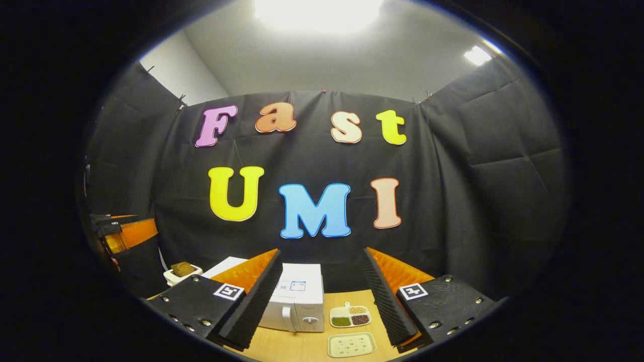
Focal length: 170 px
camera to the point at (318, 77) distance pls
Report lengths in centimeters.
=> It's about 175.8 cm away.
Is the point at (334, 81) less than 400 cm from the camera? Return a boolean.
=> true
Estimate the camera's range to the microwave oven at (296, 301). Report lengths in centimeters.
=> 31.4 cm or so.
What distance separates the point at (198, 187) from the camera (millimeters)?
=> Close to 698 mm.
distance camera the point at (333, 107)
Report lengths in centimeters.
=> The depth is 88.6 cm.
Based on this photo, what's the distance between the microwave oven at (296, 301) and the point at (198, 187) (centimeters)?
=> About 80.3 cm.
